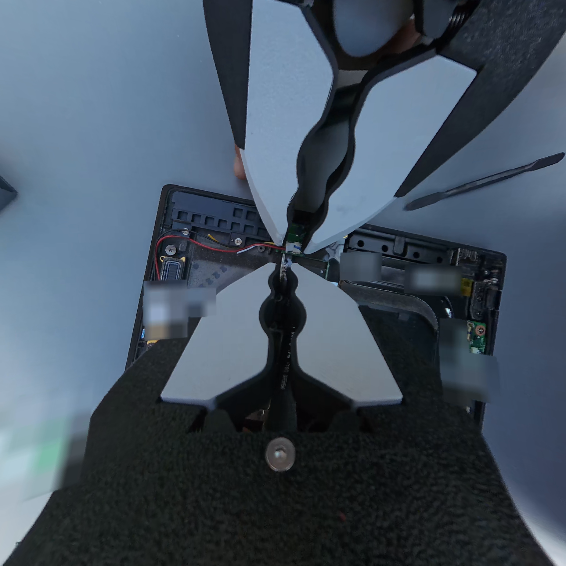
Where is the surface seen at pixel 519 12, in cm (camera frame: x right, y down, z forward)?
(5.7, -6.5, 6.0)

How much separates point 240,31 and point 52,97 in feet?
0.49

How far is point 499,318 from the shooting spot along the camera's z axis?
0.545 ft

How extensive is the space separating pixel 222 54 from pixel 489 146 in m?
0.19

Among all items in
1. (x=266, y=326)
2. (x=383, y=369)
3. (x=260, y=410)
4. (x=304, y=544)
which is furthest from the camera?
(x=260, y=410)

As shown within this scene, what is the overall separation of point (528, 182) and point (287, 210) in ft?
0.59

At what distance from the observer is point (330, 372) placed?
0.227 ft

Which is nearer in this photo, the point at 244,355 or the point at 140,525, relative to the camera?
the point at 140,525

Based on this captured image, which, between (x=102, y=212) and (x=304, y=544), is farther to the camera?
(x=102, y=212)

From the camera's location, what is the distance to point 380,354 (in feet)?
0.24

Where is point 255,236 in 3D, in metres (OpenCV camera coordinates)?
(-0.016, -0.027, 0.143)

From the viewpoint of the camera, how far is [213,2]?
0.224ft

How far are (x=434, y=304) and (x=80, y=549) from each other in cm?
16.9

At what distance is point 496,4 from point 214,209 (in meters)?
0.13

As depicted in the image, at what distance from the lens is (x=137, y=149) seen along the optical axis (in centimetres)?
14.9

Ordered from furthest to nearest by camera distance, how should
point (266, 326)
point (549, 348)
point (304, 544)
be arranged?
point (549, 348) → point (266, 326) → point (304, 544)

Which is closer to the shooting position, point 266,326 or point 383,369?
point 383,369

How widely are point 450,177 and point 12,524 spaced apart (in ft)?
1.11

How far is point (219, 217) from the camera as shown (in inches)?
5.71

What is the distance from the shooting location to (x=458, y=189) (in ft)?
0.53

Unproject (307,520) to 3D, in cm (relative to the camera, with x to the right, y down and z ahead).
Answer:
(0.4, 3.9, 4.0)

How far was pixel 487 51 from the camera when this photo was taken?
6.6 centimetres

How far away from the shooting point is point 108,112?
0.15 meters
